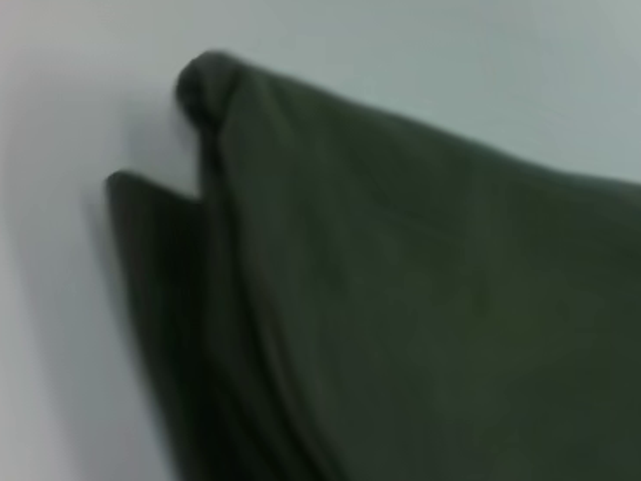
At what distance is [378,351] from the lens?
281mm

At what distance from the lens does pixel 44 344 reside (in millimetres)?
244

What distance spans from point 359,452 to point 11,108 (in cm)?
13.1

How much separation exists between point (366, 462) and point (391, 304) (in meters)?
0.060

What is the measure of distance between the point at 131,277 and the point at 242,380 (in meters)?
0.040

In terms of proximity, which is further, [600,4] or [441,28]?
[600,4]

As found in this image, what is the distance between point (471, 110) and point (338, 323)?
16.2 cm

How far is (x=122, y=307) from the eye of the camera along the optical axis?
10.37 inches

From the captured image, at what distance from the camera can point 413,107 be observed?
39.4cm

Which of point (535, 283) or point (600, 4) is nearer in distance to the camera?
point (535, 283)

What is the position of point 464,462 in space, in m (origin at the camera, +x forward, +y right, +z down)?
(0.270, 0.037, 0.057)

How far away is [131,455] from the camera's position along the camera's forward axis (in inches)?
9.28

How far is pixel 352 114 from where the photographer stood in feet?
1.131

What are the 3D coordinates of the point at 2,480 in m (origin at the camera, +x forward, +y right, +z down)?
(0.218, -0.065, 0.049)

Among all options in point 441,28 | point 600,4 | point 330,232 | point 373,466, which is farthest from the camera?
point 600,4

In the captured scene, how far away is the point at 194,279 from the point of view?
0.904 ft

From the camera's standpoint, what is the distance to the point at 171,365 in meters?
0.255

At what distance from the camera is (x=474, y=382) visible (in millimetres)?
295

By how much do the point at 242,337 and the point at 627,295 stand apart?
0.167 m

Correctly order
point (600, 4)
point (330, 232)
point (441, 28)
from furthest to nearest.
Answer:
point (600, 4) > point (441, 28) > point (330, 232)

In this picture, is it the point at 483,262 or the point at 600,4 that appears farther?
the point at 600,4

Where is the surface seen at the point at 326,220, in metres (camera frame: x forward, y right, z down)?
(0.306, 0.002, -0.006)

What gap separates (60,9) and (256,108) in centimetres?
6.7
